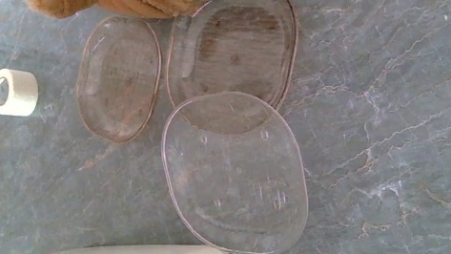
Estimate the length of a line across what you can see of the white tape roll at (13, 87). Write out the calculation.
Physical span ≈ 6.4 cm
Edge pixels: (13, 114), (16, 71)
Apparent span = √((16 - 13)² + (114 - 71)²) = 43 px
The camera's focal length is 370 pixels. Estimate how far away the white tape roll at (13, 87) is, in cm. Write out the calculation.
Depth = focal length · physical span / apparent span = 370 · 6.4 / 43 = 55.1 cm
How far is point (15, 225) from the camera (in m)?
0.582
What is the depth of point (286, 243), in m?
0.323
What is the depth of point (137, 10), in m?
0.356
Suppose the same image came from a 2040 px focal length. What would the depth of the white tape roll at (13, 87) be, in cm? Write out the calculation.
Depth = focal length · physical span / apparent span = 2040 · 6.4 / 43 = 303.6 cm
